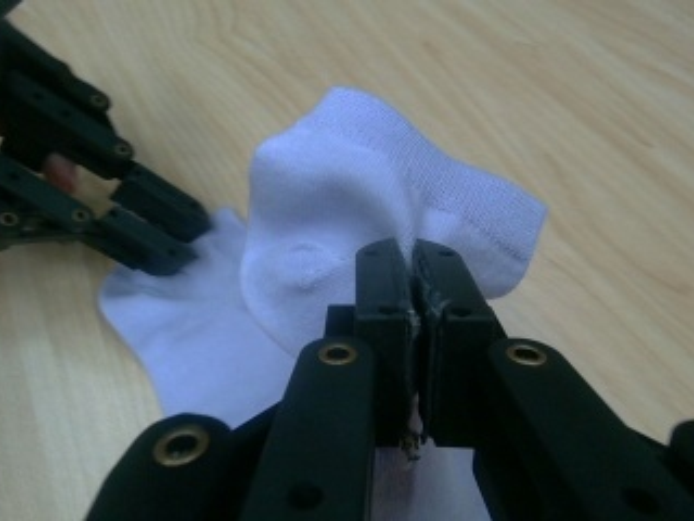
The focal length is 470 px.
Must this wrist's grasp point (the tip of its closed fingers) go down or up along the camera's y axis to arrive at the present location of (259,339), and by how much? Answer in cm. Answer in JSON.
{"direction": "down", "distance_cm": 2.5}

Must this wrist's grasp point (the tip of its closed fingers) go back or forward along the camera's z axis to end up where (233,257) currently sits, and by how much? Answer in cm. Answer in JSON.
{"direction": "forward", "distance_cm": 10.7}

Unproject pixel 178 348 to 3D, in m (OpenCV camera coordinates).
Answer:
(-0.069, 0.036, 0.196)

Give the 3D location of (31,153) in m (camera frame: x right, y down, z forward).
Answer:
(-0.131, -0.045, 0.197)

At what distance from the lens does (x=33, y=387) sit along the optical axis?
0.188 meters

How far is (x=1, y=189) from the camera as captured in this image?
0.166 meters

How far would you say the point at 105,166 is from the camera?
0.646ft

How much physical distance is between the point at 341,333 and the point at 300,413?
0.023 meters

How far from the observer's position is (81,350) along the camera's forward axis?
0.645ft

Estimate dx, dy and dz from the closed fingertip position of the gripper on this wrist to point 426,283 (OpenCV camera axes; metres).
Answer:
(0.003, -0.004, -0.025)

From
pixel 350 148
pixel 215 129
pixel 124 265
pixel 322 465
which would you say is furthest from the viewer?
pixel 215 129

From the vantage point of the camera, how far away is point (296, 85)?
283 millimetres

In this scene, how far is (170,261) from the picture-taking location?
20.1 centimetres

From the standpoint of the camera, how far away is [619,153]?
261 millimetres

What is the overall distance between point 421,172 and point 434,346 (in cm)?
4.3

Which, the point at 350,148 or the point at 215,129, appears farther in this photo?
the point at 215,129

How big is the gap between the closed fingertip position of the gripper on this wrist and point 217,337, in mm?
111

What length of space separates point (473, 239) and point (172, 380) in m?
0.139

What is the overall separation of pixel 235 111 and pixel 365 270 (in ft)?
0.700

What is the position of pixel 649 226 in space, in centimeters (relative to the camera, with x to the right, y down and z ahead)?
(15.4, -1.7, 23.4)

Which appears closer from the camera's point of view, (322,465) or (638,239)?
(322,465)

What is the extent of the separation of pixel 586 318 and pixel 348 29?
23.5 cm

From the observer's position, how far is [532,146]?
26.1cm

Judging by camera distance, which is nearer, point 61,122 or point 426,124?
point 61,122

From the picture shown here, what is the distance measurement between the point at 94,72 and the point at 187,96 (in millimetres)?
63

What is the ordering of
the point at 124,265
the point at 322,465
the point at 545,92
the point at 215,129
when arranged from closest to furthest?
the point at 322,465 → the point at 124,265 → the point at 215,129 → the point at 545,92

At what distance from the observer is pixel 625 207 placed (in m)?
0.241
